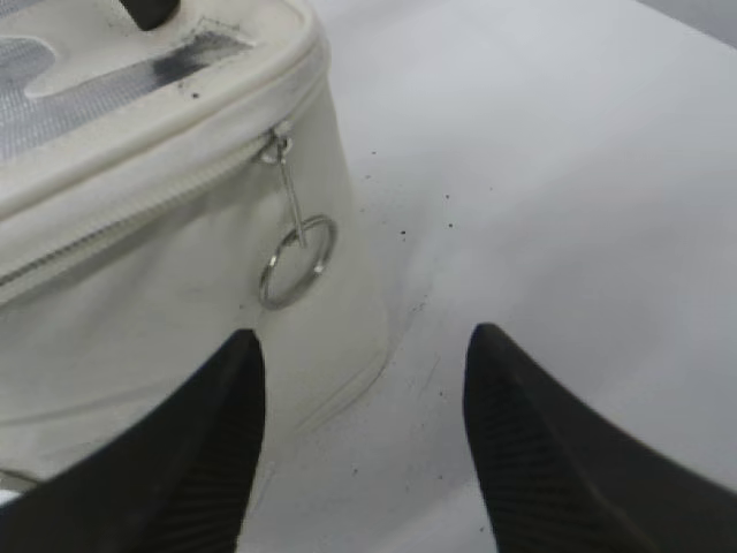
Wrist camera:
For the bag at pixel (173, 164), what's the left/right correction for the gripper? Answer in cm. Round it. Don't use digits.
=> Left: four centimetres
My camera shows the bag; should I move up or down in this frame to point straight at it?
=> Up
